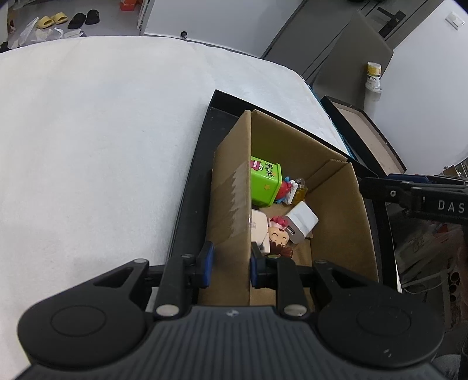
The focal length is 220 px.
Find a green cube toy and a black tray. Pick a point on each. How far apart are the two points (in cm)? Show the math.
Green cube toy: at (265, 174), depth ≈ 22.7 cm
Black tray: at (226, 108), depth ≈ 34.9 cm
Offset across the image ≈ 13.2 cm
Depth offset = 34.9 − 22.7 = 12.2 cm
Distance = √(offset across the image² + depth offset²) = √(13.2² + 12.2²) = 18.0 cm
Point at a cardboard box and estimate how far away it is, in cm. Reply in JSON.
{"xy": [342, 240], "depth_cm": 22.5}
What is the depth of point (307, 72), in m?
1.14
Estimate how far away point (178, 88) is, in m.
0.33
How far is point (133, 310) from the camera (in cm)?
5.5
